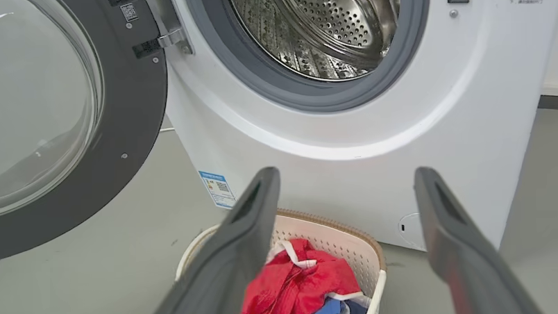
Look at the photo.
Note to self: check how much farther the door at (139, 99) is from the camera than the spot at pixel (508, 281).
0.478 meters more distance.
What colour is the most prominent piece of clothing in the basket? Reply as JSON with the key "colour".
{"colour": "red"}
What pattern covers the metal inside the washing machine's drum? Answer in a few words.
Small round holes
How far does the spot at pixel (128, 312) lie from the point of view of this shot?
Roughly 0.719 meters from the viewpoint.
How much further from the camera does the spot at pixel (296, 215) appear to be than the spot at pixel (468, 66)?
The spot at pixel (296, 215) is farther by 0.230 meters.
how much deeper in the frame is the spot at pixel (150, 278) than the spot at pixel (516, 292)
Around 0.706 meters deeper.
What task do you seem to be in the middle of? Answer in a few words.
Loading or unloading laundry
